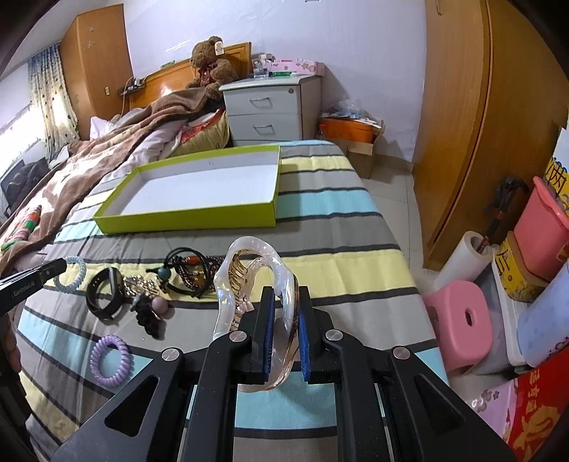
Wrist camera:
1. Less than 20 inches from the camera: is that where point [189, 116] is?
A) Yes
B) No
B) No
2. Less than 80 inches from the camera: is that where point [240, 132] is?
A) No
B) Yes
B) Yes
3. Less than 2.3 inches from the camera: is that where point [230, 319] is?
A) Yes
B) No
B) No
